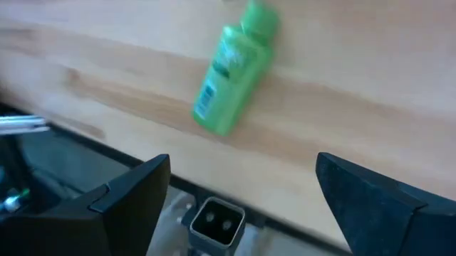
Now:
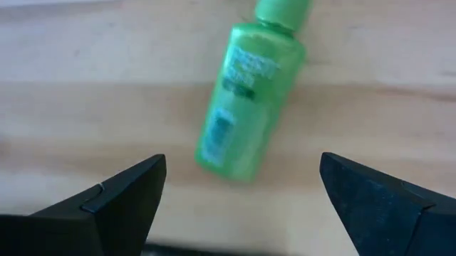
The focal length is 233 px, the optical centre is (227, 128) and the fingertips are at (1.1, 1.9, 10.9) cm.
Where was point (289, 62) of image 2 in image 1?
[259, 59]
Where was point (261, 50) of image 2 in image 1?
[238, 46]
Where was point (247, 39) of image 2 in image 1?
[230, 37]
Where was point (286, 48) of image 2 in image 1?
[257, 48]
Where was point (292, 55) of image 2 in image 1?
[262, 54]
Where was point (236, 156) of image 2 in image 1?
[215, 116]
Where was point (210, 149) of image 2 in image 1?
[200, 107]
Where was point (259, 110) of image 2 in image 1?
[233, 87]
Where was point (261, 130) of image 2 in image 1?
[235, 102]
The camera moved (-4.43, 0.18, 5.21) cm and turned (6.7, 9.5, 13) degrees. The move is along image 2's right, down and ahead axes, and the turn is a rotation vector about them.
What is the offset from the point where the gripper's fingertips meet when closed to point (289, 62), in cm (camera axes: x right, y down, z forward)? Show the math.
In image 1: (259, 59)
Lens distortion: small
With the camera's turn undone = (259, 59) rotated by (-6.7, -9.5, -13) degrees = (207, 87)
Disparity in x = 207 - 289 = -82 px
Pixels from centre = 207 - 227 = -20 px
Depth = (focal length * move right - pixels from centre * move ahead) / disparity = (233 * (-4.43) - (-20) * 5.21) / (-82) = (-1032.19 - (-104.2)) / (-82) = -927.99 / (-82) = 11.3 cm
Right of the camera = (x - centre x) * depth / focal length = (289 - 227) * 11.3 / 233 = 3.0 cm
Down from the camera = (y - centre y) * depth / focal length = (62 - 128) * 11.3 / 233 = -3.2 cm
From the fingertips = (right, down, depth) - fingertips = (3.0, -3.2, 11.3) - (1.1, 1.9, 10.9) = (1.9, -5.1, 0.4) cm
Would the fingertips close on that exact spot? no
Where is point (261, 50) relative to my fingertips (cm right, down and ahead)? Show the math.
In image 1: (238, 46)
Lens distortion: small
With the camera's turn undone = (238, 46) rotated by (-6.7, -9.5, -13) degrees = (184, 79)
Disparity in x = 184 - 261 = -77 px
Pixels from centre = 184 - 227 = -43 px
Depth = (focal length * move right - pixels from centre * move ahead) / disparity = (233 * (-4.43) - (-43) * 5.21) / (-77) = (-1032.19 - (-224.03)) / (-77) = -808.16 / (-77) = 10.5 cm
Right of the camera = (x - centre x) * depth / focal length = (261 - 227) * 10.5 / 233 = 1.5 cm
Down from the camera = (y - centre y) * depth / focal length = (50 - 128) * 10.5 / 233 = -3.5 cm
From the fingertips = (right, down, depth) - fingertips = (1.5, -3.5, 10.5) - (1.1, 1.9, 10.9) = (0.4, -5.4, -0.4) cm
Would the fingertips close on that exact spot? no
